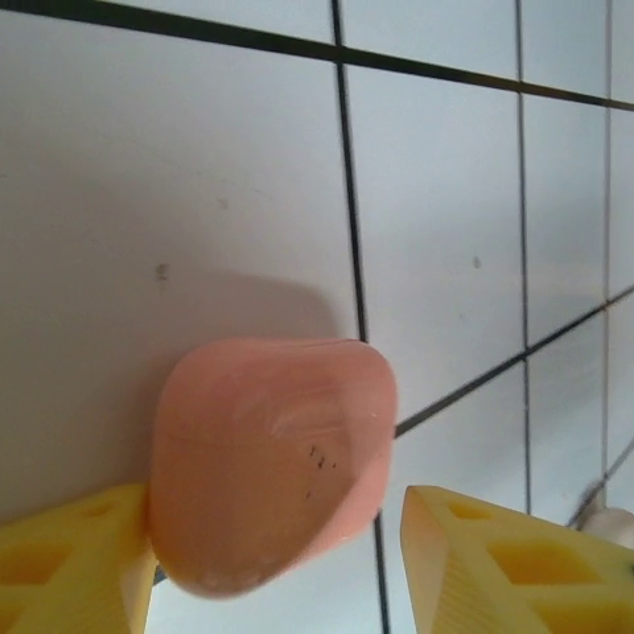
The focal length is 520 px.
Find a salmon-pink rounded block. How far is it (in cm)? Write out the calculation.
Position in the image: (275, 429)
Edge pixels: (270, 577), (274, 339)
Size in pixels = sqrt((274 - 270)^2 + (577 - 339)^2) = 238 px
Physical size: about 4.1 cm
Distance = focal length * physical size / size in pixels = 520 * 4.1 / 238 = 9.0 cm
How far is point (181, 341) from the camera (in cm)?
10.0
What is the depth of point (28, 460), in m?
0.082
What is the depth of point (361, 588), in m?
0.144
